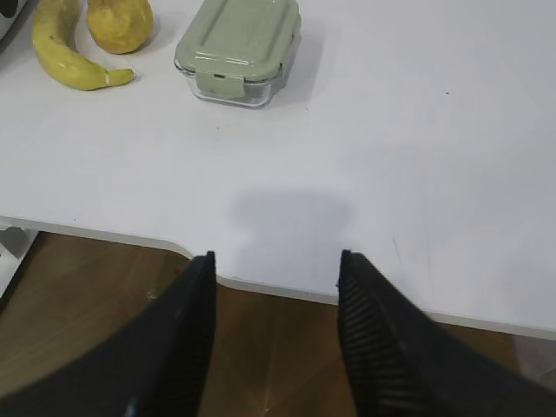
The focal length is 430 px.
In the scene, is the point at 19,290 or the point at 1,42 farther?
the point at 19,290

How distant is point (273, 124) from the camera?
0.422 meters

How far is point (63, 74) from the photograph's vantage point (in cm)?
42.0

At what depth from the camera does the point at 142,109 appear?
429mm

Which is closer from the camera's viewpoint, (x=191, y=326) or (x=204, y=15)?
(x=191, y=326)

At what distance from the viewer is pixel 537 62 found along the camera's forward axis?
1.589 ft

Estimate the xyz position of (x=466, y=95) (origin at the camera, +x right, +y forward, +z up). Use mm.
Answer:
(196, 452, 103)

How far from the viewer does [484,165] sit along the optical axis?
39.9 centimetres

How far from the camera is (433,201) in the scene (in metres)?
0.374

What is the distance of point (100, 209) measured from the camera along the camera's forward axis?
0.359 metres

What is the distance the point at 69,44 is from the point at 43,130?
11.5 centimetres

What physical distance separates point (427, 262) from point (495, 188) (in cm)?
10.5

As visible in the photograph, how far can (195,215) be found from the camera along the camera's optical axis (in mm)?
359

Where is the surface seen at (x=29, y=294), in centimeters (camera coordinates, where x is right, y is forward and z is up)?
(-68.4, 117.6, -28.0)

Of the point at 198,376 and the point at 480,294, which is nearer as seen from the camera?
the point at 198,376

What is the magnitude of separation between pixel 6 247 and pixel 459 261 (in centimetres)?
126.1

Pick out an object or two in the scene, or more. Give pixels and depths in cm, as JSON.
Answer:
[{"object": "banana", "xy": [65, 52], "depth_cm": 42.2}]

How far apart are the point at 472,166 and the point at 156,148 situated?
294 millimetres
